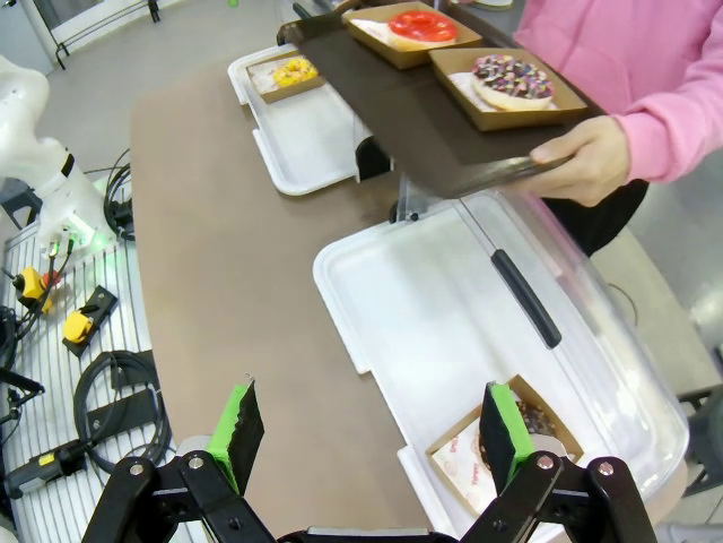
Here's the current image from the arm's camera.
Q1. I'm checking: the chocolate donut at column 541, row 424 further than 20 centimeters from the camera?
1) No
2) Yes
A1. 2

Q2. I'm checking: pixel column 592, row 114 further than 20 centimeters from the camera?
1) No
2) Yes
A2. 2

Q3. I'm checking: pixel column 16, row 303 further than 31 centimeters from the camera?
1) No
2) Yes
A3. 2

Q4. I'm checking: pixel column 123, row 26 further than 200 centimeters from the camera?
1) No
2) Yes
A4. 2

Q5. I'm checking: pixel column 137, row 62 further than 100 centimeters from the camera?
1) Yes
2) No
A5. 1

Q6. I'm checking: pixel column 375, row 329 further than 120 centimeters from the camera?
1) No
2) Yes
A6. 1

